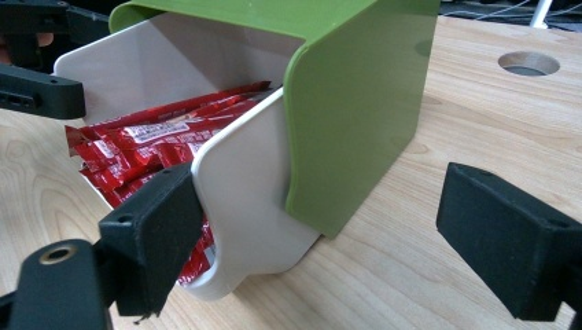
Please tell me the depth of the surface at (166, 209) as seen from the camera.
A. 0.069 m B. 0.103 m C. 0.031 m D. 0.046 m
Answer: A
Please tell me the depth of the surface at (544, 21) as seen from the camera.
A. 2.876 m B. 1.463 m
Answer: B
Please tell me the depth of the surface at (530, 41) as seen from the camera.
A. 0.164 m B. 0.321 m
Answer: B
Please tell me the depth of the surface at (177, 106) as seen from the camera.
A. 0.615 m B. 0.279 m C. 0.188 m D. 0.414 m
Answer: C
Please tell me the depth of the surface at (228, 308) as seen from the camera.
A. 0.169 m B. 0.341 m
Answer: A
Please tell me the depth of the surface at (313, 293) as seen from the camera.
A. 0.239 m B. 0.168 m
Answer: B
